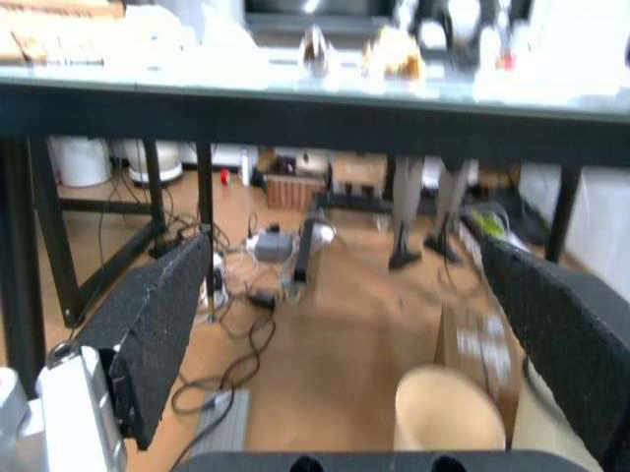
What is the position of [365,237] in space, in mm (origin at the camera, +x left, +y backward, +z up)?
(-326, -1935, 1)

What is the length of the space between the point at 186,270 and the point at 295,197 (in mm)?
2091

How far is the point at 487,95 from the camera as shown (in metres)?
0.250

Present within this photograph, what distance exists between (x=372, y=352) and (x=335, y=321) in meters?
0.198

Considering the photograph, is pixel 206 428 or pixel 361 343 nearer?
pixel 206 428

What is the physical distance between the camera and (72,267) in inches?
47.19

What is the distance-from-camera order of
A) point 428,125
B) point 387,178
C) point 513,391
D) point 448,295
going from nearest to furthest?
point 428,125, point 513,391, point 448,295, point 387,178

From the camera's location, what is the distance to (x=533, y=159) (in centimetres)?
26.6

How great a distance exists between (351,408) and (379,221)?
120.4 cm

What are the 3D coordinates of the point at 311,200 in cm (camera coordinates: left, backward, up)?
(0.3, -196.4, 17.3)

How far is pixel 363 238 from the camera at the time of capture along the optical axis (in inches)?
75.55

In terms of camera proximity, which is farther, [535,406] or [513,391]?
[513,391]

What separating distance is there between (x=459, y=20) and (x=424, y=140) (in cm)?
96.3

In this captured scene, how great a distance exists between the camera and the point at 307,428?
952 millimetres

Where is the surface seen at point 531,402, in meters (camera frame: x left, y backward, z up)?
(-0.362, -0.520, -0.205)

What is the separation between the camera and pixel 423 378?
77.4 cm

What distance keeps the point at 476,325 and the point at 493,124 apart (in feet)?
2.862

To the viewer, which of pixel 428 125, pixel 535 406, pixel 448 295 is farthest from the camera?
pixel 448 295

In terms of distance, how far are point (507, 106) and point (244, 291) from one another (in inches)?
52.23

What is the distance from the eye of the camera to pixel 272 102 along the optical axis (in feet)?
0.883

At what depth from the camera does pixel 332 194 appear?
79.94 inches

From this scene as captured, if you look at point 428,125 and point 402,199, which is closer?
point 428,125

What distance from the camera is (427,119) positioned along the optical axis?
10.18 inches
